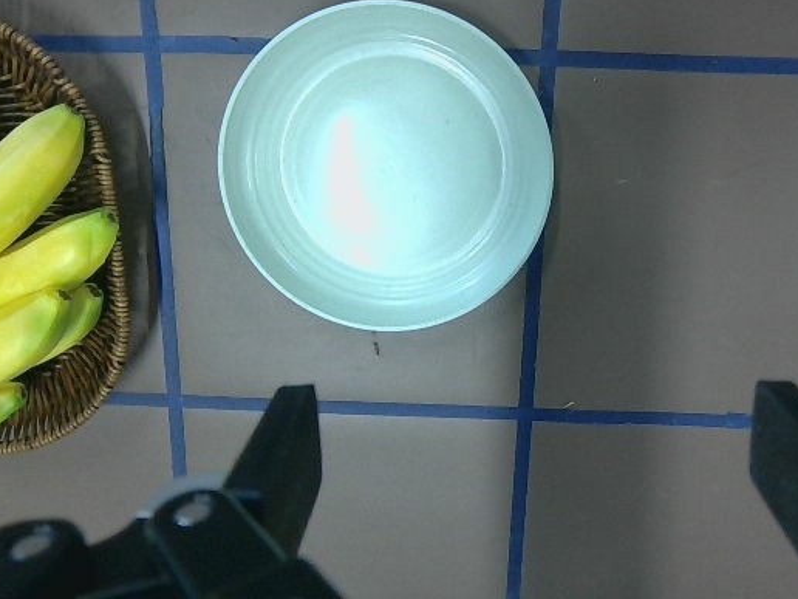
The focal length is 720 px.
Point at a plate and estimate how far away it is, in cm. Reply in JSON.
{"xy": [385, 149], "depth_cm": 44.6}
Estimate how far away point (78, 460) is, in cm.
50.9
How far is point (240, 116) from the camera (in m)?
0.425
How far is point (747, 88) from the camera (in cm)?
44.1
